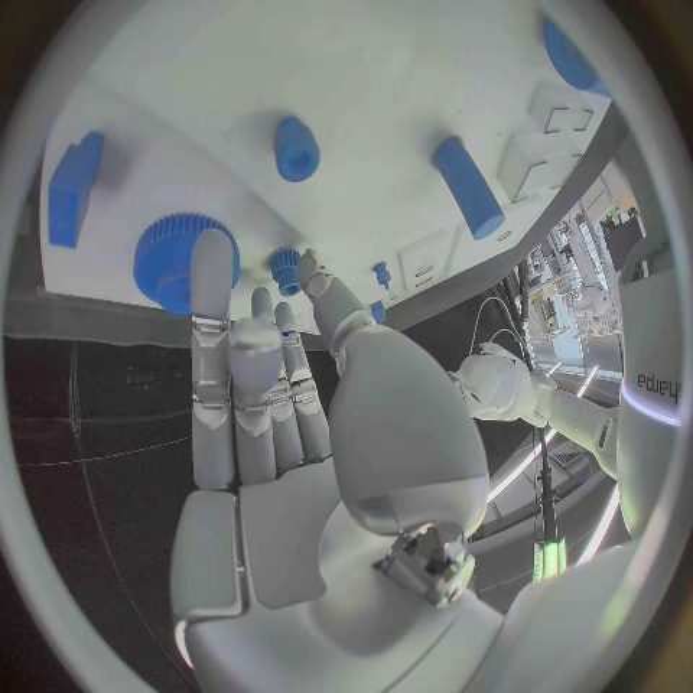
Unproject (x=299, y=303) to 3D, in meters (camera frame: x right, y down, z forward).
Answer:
(-0.041, -0.035, 0.197)

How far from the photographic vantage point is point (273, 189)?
67 millimetres

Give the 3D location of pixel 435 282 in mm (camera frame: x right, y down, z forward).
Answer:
(152, -81, 280)

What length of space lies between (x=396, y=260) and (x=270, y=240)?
0.129 m

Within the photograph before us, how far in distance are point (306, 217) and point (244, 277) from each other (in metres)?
0.068

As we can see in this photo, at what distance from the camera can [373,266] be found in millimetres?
184

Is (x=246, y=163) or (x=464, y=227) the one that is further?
(x=464, y=227)

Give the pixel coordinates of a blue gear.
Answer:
[176, 259]

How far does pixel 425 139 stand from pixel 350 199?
0.043m

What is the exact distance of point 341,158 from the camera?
64mm

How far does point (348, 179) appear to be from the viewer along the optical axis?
0.246 feet

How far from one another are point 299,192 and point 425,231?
0.125 metres

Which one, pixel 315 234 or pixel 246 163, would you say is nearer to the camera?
pixel 246 163

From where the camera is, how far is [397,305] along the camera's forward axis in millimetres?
354

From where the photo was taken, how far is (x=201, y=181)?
0.058 metres

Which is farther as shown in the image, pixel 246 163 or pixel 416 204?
pixel 416 204

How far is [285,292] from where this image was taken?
12.6cm

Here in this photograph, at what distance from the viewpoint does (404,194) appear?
0.093m
